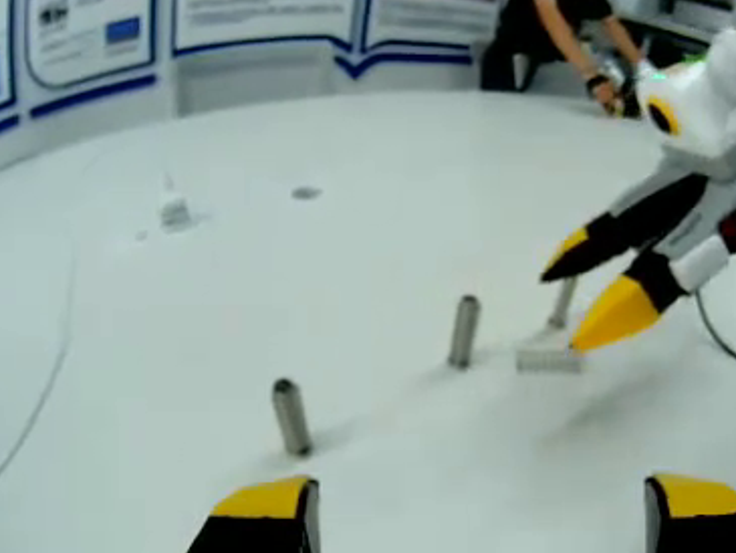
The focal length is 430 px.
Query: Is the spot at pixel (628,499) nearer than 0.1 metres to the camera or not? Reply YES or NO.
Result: NO.
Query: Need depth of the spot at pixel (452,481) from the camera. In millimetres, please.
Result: Approximately 224 millimetres.
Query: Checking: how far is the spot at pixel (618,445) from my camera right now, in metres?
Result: Approximately 0.231 metres.
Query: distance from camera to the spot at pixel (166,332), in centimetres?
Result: Approximately 32.6 centimetres.
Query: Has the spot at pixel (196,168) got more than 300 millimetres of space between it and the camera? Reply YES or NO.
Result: YES.
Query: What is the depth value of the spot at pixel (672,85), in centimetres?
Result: Approximately 16.7 centimetres.
